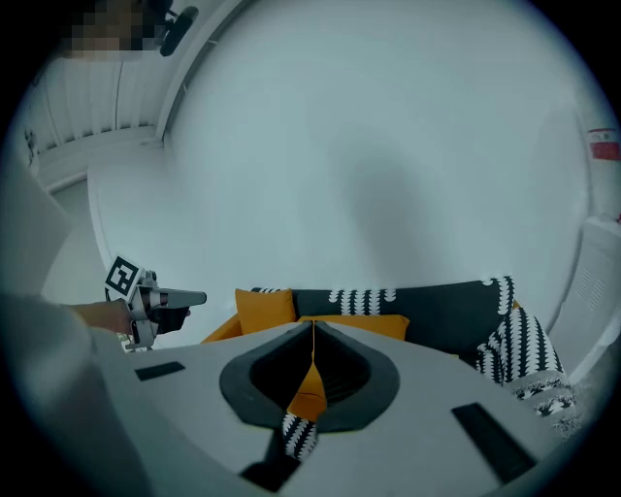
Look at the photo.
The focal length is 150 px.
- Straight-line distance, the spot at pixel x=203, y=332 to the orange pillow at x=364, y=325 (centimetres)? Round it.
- 165 cm.
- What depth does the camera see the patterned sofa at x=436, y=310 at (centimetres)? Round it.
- 43 cm.
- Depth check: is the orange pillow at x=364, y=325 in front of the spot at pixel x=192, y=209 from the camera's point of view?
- Yes.
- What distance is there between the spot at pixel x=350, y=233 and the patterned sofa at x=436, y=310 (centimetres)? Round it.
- 45 cm.
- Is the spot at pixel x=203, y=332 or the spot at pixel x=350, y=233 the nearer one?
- The spot at pixel x=350, y=233.
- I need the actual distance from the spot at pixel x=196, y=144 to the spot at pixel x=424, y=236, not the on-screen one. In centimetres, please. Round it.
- 171 cm.
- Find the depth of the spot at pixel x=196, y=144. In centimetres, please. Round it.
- 92 cm.
